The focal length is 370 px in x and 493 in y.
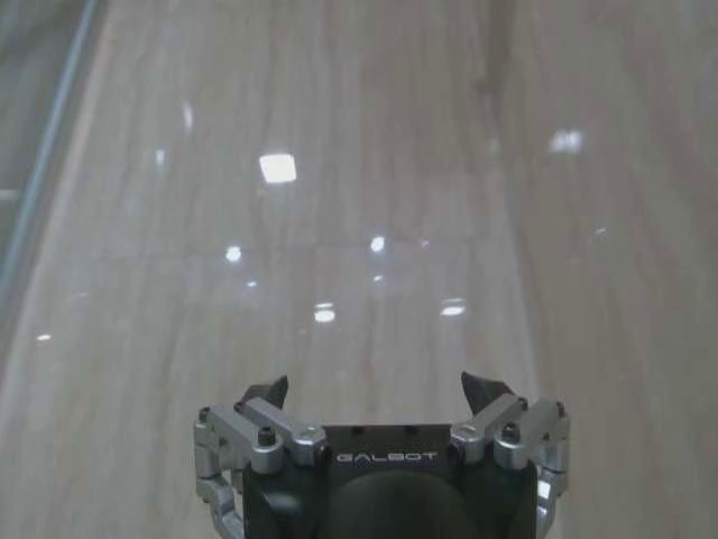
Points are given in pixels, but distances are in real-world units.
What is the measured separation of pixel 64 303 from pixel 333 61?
760 mm

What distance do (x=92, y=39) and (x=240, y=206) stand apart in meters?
0.629

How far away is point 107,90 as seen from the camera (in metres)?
0.973

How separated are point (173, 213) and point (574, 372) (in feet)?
2.742

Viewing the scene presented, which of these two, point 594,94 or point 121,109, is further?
point 121,109

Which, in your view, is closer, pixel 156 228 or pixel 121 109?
pixel 156 228

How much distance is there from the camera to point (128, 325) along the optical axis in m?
0.757

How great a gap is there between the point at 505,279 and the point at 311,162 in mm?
474

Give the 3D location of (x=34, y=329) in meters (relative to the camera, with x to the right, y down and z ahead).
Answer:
(-0.699, 0.089, 0.766)

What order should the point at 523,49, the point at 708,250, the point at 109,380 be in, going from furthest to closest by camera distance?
the point at 109,380 → the point at 523,49 → the point at 708,250

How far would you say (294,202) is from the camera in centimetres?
82.3

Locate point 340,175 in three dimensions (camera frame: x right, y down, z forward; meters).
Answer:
(-0.046, -0.171, 0.835)

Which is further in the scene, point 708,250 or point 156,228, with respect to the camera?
point 156,228

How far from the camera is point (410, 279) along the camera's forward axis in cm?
72.1

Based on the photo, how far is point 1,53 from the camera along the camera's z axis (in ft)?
3.202

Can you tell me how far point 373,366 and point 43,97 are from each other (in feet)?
3.318

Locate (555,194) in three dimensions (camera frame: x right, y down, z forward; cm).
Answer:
(29.3, -9.0, 53.8)

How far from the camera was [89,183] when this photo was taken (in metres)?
0.878

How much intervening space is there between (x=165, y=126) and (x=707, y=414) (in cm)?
107.0

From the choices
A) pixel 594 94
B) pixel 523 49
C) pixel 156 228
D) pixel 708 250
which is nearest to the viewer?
pixel 708 250

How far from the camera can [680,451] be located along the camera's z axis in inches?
12.80

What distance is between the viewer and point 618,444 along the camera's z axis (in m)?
0.414

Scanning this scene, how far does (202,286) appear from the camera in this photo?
2.534 feet
